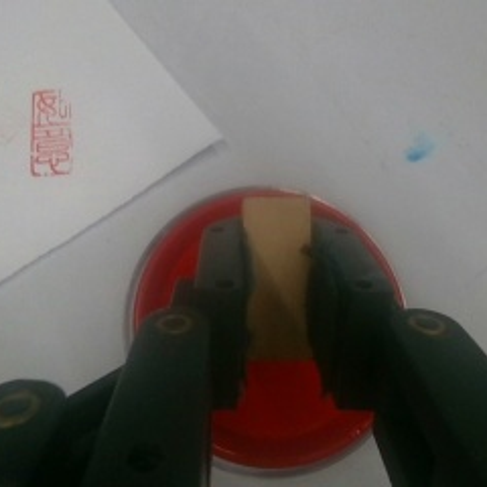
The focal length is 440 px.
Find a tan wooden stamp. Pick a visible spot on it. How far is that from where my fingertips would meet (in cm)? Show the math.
Where the fingertips would meet: pixel (273, 268), depth: about 11.2 cm
Tan wooden stamp: pixel (276, 274), depth: about 9.5 cm
Forward = object depth - fingertip depth = 9.5 - 11.2 = -1.7 cm
Right of the fingertips: about -0.1 cm
Down from the fingertips: about 0.0 cm
Total distance = sqrt(forward^2 + right^2 + down^2) = sqrt((-1.7)^2 + (-0.1)^2 + 0.0^2) = 1.7 cm
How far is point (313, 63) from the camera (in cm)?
16.4
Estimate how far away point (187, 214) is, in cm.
12.7
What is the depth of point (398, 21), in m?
0.174
